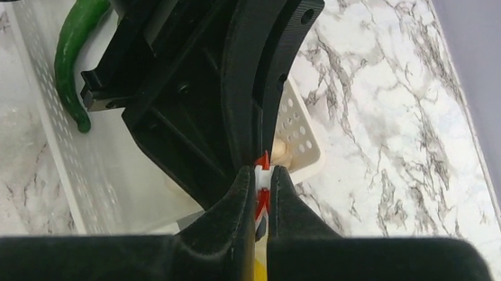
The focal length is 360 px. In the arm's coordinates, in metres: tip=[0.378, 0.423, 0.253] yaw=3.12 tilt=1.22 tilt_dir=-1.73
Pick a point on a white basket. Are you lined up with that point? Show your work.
White basket: pixel (118, 193)
Spot straight below the gripper: (194, 218)
Gap right in the image ≈ -0.075 m
Gap up in the image ≈ 0.022 m
Image right, in the arm's axes = (cos(yaw), sin(yaw)) = (cos(3.12), sin(3.12)) = (-1.000, 0.022)
Image up, in the arm's axes = (-sin(yaw), cos(yaw)) = (-0.022, -1.000)
Move = gap right × image right + gap up × image up = -0.075 × (-1.000, 0.022) + 0.022 × (-0.022, -1.000) = (0.075, -0.024) m
Target = tip + move = (0.378, 0.423) + (0.075, -0.024) = (0.453, 0.399) m
Distance to move = √(0.075² + (-0.024)²) = 0.079 m
Lined up (within 0.02 m)? 0.079 ≥ 0.02, so no
